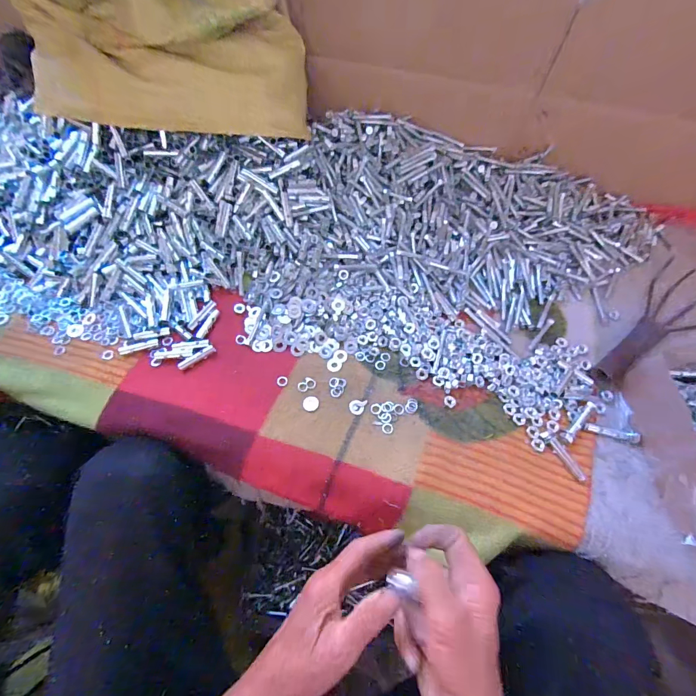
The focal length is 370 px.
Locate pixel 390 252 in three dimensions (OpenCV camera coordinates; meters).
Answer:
(0.055, -0.125, 0.482)

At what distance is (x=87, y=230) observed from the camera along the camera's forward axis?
0.46m

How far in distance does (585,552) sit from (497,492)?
95mm

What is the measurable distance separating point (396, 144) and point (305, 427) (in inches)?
16.60

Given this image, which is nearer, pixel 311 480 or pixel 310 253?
pixel 311 480

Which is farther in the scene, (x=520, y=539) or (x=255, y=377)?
(x=255, y=377)

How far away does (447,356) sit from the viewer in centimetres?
43.7

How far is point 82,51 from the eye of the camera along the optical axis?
44.1cm

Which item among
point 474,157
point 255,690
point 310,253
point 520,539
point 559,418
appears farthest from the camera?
point 474,157

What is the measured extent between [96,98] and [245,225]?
23.0cm

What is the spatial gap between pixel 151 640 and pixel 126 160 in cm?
55.1

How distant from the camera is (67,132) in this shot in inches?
18.03

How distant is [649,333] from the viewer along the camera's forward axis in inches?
18.01

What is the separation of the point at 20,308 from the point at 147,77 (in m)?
0.33

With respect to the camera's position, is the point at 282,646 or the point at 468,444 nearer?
the point at 282,646

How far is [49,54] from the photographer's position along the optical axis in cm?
45.0

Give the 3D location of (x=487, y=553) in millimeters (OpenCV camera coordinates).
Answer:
(137, 200, 361)

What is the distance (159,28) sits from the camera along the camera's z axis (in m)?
0.42

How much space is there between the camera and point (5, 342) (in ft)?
1.46

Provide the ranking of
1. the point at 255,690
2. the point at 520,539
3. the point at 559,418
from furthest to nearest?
the point at 559,418 > the point at 520,539 > the point at 255,690

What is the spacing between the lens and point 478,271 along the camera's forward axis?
504 millimetres

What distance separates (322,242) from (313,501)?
32.0 centimetres

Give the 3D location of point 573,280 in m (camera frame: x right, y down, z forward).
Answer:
(0.303, -0.091, 0.498)
